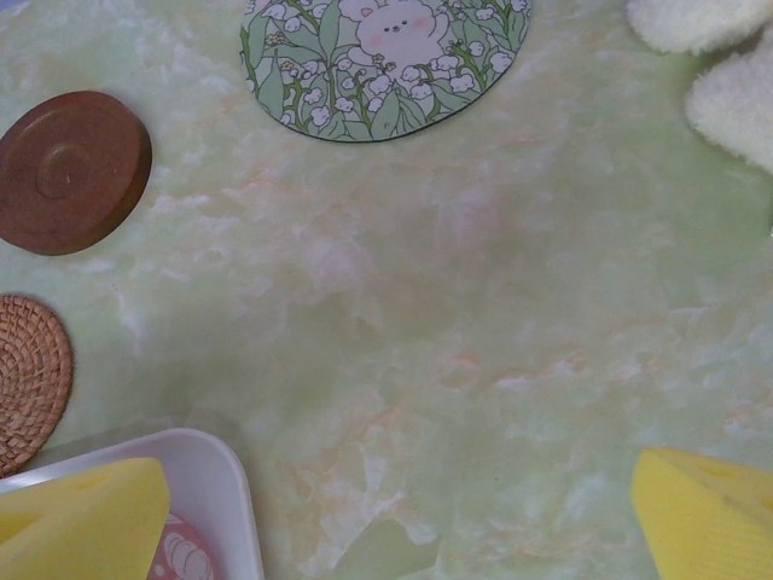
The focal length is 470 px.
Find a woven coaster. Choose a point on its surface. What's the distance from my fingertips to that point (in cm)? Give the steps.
Where the fingertips would meet: pixel (398, 475), depth ≈ 9.3 cm
Woven coaster: pixel (36, 355), depth ≈ 25.9 cm
Forward = object depth − fingertip depth = 25.9 − 9.3 = 16.6 cm
Right of the fingertips ≈ -19.8 cm
Down from the fingertips ≈ 0.0 cm
Total distance = √(forward² + right² + down²) = √(16.6² + (-19.8)² + 0.0²) = 25.8 cm
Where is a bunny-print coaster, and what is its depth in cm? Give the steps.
Position in the image: (342, 69)
Opposite edges: (246, 70), (505, 70)
Size in the image = 505 − 246 = 259 px
Actual size ≈ 15.8 cm
Depth = focal length × actual size ÷ size in the image = 470 × 15.8 ÷ 259 = 28.7 cm
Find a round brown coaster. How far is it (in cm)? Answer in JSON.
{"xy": [76, 157], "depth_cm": 29.0}
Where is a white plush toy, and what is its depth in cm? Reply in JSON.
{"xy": [731, 99], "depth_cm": 20.6}
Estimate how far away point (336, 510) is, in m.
0.21
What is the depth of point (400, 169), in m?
0.26
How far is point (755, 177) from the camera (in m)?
0.22
